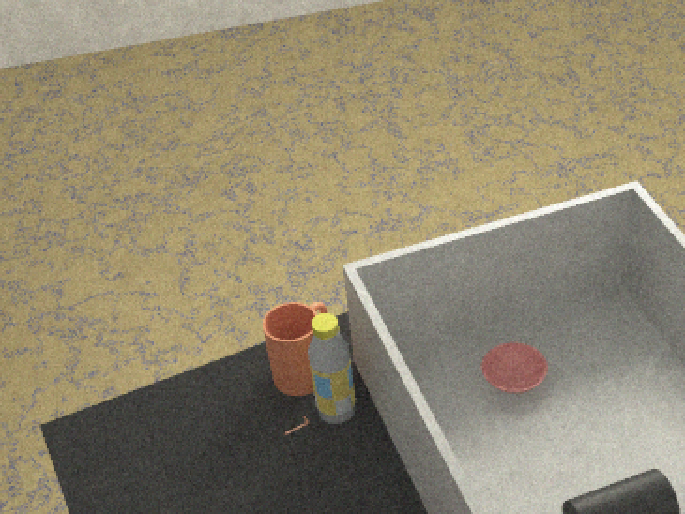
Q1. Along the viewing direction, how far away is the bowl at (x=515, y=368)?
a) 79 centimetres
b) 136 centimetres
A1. b)

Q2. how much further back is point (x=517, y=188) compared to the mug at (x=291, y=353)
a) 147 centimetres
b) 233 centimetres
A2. a)

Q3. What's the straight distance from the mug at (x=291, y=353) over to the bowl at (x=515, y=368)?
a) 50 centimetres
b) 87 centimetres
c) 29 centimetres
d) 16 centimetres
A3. c)

